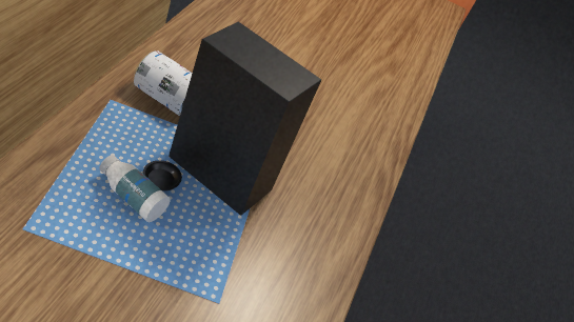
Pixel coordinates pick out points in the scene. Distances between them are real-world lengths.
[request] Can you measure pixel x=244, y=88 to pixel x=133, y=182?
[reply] ~214 millimetres
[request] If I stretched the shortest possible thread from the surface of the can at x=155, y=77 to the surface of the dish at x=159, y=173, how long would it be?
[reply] ~107 millimetres
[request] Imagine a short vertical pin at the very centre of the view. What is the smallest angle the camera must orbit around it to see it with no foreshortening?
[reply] ~42 deg
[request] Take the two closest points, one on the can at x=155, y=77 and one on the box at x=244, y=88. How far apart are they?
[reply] ~42 millimetres
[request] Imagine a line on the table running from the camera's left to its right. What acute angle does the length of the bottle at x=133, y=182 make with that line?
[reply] ~38 deg
